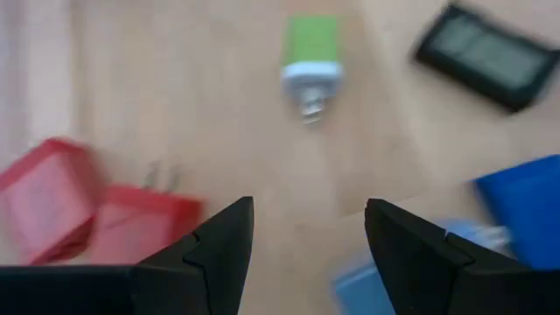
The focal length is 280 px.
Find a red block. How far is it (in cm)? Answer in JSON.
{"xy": [51, 183], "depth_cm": 14.4}
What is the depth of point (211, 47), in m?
0.177
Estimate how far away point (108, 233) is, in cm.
12.9
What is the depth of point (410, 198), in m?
0.140
